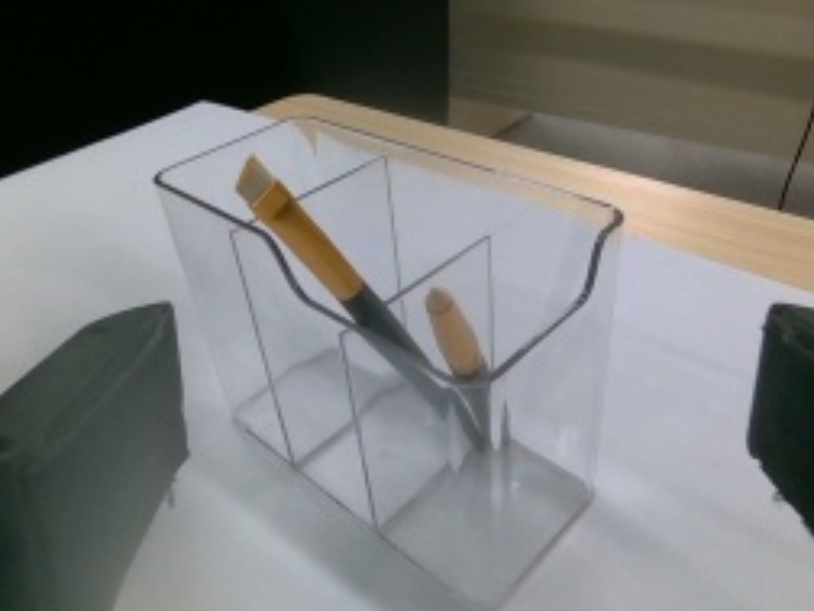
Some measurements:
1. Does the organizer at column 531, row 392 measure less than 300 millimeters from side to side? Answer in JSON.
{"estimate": true}
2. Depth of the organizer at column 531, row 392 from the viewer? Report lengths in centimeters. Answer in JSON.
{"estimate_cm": 15.9}
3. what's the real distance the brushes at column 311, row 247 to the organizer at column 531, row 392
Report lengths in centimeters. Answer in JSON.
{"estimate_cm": 6.0}
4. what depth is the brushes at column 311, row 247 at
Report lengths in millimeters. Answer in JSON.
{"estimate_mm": 138}
